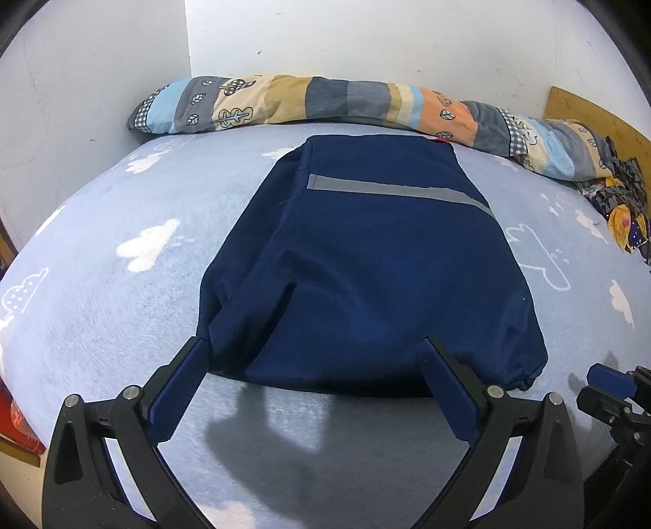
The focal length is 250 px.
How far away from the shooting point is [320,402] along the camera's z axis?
0.470 feet

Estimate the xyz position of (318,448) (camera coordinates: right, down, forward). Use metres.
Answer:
(0.003, 0.112, 0.122)

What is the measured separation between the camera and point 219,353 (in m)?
0.12

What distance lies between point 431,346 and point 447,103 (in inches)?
28.83

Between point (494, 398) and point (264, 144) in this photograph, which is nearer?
point (494, 398)

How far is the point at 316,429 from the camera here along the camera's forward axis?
13.0cm

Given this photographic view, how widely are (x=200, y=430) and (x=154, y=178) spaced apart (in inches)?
18.14

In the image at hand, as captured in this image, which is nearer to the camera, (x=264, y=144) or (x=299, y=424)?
(x=299, y=424)

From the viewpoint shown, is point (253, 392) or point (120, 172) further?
point (120, 172)

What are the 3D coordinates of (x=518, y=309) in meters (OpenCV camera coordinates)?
(0.152, 0.033, 0.137)

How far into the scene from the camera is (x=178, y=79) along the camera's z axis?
31.22 inches

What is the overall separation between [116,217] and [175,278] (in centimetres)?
23.0

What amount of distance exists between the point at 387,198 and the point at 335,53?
42.54 inches

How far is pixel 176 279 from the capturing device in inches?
8.49

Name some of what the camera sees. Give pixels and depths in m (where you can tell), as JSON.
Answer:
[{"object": "long patchwork pillow", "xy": [326, 106], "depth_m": 0.565}, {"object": "navy blue garment", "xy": [366, 261], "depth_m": 0.169}, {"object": "crumpled patterned cloth", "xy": [623, 208]}]

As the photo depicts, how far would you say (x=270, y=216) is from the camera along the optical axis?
8.19 inches

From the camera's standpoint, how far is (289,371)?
133 millimetres

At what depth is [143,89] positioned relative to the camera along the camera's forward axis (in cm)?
60.4
